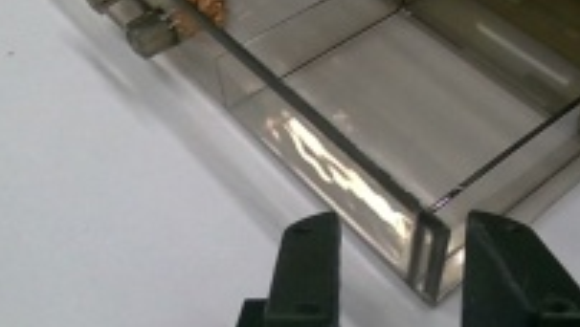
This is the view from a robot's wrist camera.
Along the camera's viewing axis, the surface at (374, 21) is 199 mm out.
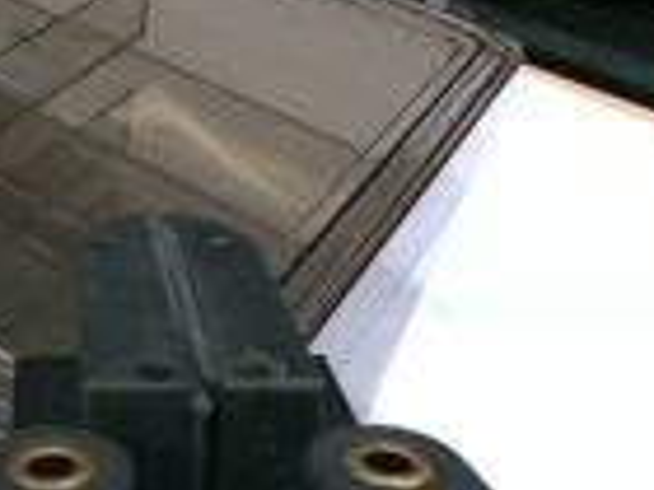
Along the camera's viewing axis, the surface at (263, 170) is 216 mm out.
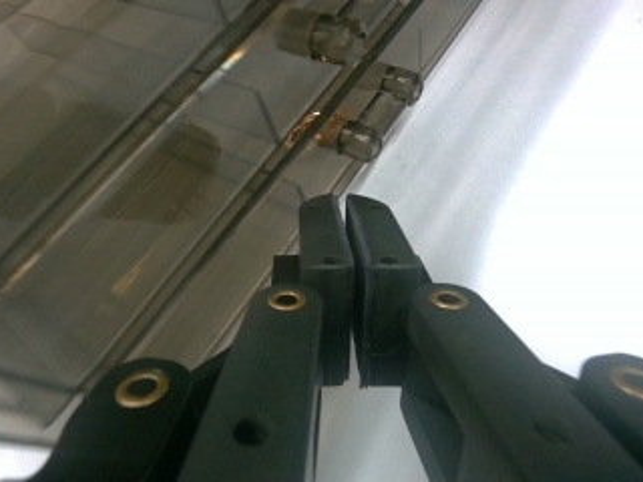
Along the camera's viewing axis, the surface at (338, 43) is 100 mm out.
